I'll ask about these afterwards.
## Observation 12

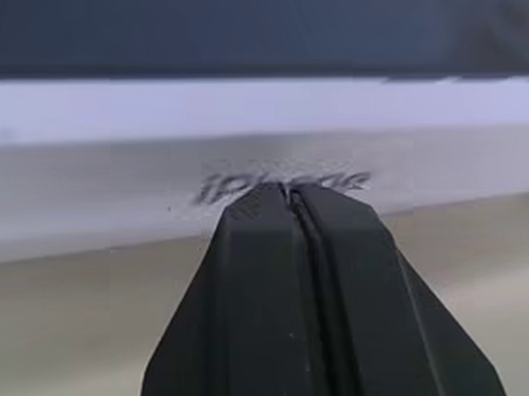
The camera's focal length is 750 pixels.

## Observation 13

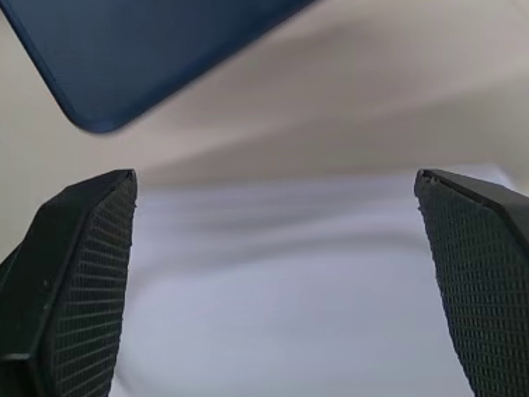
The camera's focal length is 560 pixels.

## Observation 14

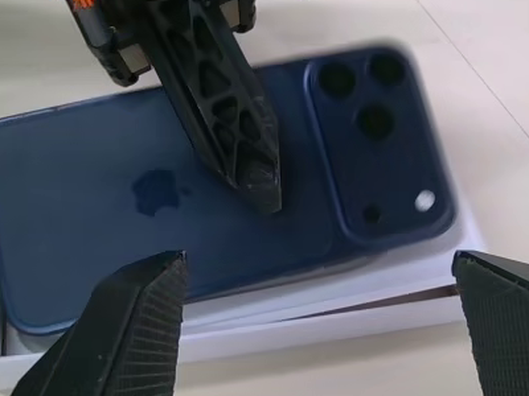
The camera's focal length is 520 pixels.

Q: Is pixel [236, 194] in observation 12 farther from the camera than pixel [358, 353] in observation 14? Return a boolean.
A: False
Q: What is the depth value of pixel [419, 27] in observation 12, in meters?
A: 0.114m
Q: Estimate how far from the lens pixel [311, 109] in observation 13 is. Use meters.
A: 0.252m
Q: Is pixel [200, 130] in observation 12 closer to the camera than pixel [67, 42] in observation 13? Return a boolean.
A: True
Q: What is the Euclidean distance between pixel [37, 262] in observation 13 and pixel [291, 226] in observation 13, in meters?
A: 0.151m
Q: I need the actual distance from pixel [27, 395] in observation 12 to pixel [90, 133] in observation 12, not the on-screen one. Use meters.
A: 0.044m
